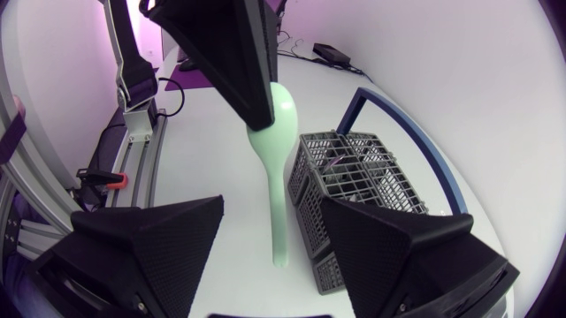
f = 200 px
greater camera distance (the spot at pixel x=199, y=174, the green spoon at x=275, y=168): the spot at pixel x=199, y=174
the spot at pixel x=345, y=152 camera range: 27.8cm
distance the green spoon at x=275, y=168 to the spot at pixel x=294, y=12: 199.7cm
lens-to-spot at pixel x=206, y=240 distance: 8.8cm
depth to the spot at pixel x=181, y=261: 6.4cm
